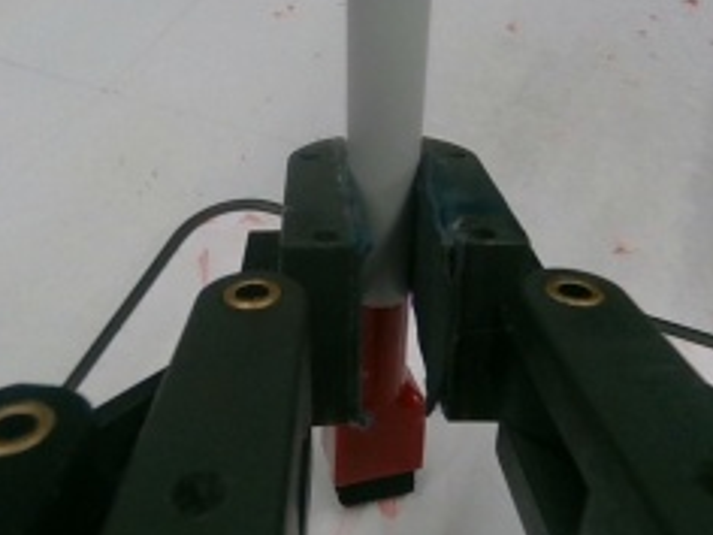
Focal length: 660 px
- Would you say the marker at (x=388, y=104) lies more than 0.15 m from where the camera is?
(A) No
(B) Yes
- A
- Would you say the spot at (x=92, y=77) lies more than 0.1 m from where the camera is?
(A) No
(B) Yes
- B
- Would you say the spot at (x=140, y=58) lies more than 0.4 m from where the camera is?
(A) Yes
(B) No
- B
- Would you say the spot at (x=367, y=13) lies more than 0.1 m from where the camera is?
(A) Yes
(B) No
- B
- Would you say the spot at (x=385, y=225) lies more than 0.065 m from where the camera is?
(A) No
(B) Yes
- B
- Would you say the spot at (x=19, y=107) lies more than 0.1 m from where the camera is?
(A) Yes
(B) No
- A
